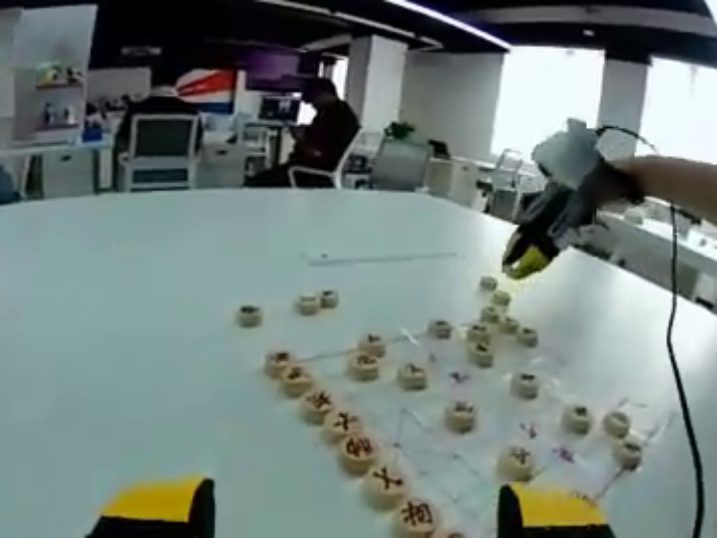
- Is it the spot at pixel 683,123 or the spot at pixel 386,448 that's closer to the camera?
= spot at pixel 386,448
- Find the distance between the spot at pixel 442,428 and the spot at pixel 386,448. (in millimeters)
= 52
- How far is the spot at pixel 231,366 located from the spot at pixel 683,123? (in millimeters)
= 4817
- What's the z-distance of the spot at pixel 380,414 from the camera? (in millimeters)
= 305
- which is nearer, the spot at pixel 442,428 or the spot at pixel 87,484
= spot at pixel 87,484
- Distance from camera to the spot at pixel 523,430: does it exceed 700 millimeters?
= no
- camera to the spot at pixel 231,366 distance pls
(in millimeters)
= 337
